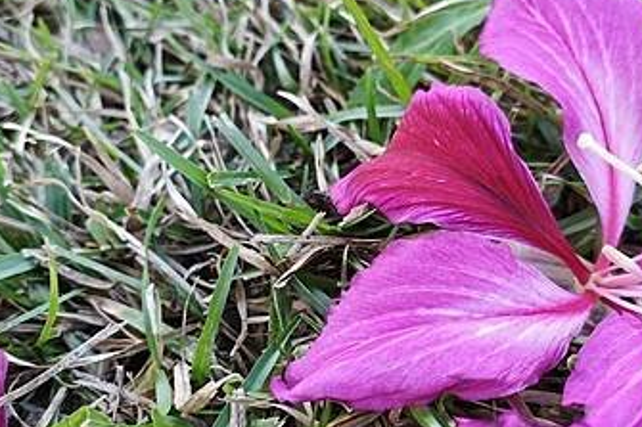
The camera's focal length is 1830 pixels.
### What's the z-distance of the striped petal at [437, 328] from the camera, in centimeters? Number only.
30.0

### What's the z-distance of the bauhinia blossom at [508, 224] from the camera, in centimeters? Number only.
31.8

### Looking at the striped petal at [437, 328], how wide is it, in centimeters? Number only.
2.6

